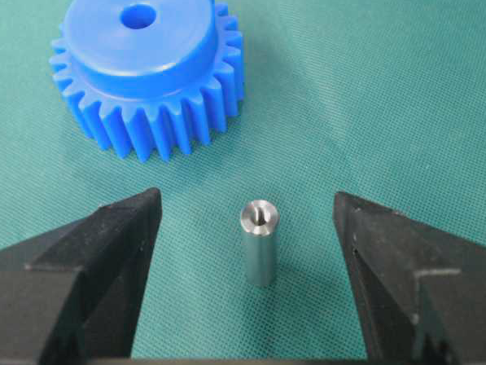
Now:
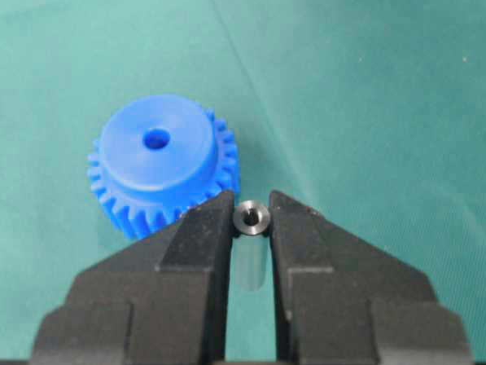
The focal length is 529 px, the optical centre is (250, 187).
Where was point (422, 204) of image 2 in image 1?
[472, 117]
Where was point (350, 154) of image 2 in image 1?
[382, 57]
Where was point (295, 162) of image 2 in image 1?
[313, 65]
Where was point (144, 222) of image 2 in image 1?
[120, 121]
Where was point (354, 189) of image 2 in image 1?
[387, 98]
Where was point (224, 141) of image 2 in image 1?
[225, 28]
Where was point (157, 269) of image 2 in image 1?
on the gripper
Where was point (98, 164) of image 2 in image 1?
[64, 50]
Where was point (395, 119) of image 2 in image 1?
[439, 18]
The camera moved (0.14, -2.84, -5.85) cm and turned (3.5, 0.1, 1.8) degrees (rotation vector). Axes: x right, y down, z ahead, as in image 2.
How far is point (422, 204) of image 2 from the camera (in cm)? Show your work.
Match in image 1: (472, 117)
Lens distortion: small
Corrected for the turn = (472, 117) rotated by (-3.5, -0.1, -1.8) degrees = (468, 143)
Shift in y = 143 − 204 = -61 px
Pixels from centre = 143 − 187 = -44 px
Depth = (focal length × move down − pixels from centre × move ahead) ÷ shift = (529 × (-2.84) − (-44) × (-5.85)) ÷ (-61) = (-1502.36 − 257.4) ÷ (-61) = -1759.76 ÷ (-61) = 28.8 cm
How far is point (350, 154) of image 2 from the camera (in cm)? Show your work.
Match in image 1: (382, 57)
Lens distortion: small
Corrected for the turn = (382, 57) rotated by (-3.5, -0.1, -1.8) degrees = (376, 87)
Shift in y = 87 − 154 = -67 px
Pixels from centre = 87 − 187 = -100 px
Depth = (focal length × move down − pixels from centre × move ahead) ÷ shift = (529 × (-2.84) − (-100) × (-5.85)) ÷ (-67) = (-1502.36 − 585) ÷ (-67) = -2087.36 ÷ (-67) = 31.2 cm
